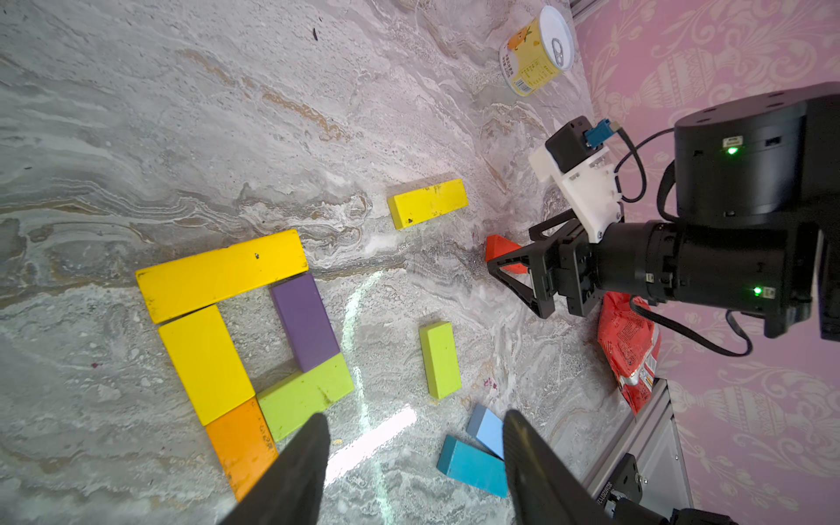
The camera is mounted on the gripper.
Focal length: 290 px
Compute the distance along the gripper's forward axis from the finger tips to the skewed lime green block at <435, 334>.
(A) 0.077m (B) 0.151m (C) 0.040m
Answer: B
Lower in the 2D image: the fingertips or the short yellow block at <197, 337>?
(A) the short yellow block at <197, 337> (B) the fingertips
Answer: B
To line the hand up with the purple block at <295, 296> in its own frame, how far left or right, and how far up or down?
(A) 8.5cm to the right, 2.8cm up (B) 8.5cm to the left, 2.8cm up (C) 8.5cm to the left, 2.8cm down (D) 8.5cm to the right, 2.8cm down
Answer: C
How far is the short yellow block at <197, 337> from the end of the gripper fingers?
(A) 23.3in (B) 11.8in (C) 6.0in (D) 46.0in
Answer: C
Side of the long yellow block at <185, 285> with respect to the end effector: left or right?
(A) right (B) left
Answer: B
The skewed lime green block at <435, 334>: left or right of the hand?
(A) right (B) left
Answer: A
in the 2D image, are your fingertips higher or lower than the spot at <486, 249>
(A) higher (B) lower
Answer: B
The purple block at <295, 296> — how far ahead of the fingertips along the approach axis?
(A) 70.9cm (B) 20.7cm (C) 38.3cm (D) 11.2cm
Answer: D
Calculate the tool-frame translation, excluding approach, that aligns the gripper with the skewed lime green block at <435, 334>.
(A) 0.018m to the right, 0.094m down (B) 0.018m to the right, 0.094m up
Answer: A
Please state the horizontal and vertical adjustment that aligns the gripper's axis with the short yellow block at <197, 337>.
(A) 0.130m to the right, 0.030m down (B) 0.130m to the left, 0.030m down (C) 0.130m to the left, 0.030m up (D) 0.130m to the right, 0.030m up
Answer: B
